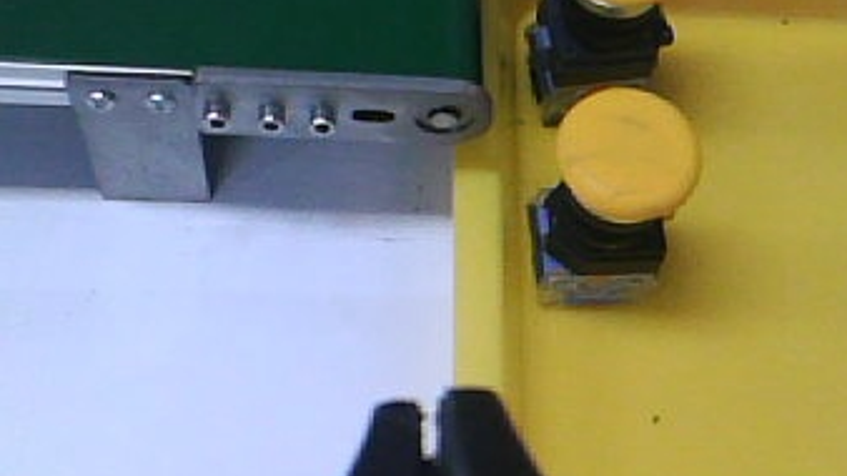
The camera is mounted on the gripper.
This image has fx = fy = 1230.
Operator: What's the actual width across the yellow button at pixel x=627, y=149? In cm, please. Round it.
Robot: 4 cm
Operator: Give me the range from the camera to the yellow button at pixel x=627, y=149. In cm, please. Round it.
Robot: 32 cm
